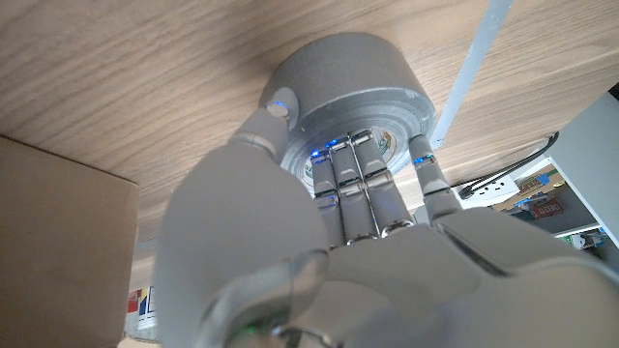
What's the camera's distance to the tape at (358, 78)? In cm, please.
Estimated at 11.8 centimeters.
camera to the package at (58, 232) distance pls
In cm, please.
Approximately 15.5 centimeters.
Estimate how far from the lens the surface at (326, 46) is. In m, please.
The surface at (326, 46) sits about 0.131 meters away.
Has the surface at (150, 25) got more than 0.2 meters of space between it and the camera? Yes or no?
No.
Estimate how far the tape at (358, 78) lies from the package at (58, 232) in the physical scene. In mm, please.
About 229 millimeters, straight-line.
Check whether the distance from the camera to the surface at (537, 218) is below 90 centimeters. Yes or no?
No.
